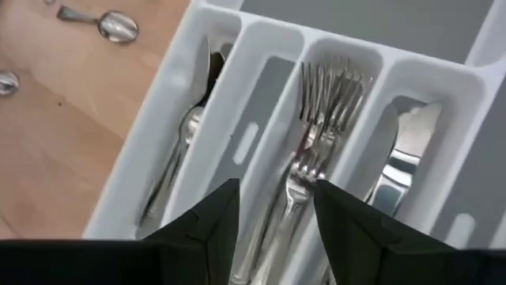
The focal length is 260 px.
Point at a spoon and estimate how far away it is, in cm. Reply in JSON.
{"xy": [9, 79], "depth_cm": 40.8}
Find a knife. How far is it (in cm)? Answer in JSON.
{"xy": [390, 188], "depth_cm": 17.6}
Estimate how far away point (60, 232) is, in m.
0.318
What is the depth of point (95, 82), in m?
0.342
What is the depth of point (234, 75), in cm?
22.9
